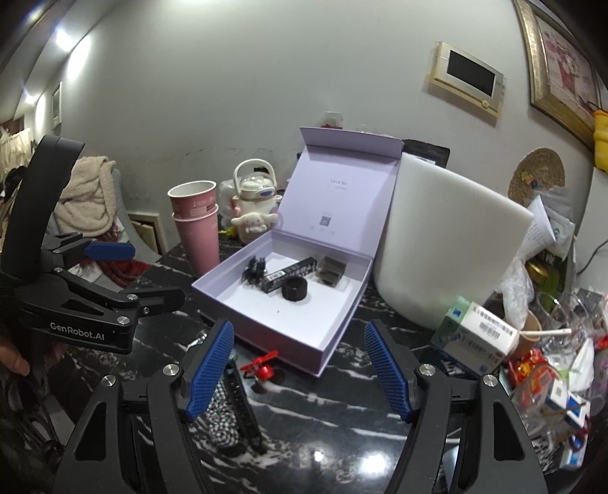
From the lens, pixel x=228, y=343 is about 0.109 m away.
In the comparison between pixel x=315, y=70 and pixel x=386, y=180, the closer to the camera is pixel x=386, y=180.
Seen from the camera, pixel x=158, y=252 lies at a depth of 1.049 m.
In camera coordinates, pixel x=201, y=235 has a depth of 0.376 m.
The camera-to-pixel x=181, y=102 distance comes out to 0.638 m.
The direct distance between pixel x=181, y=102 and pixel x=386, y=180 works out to 0.770 m.
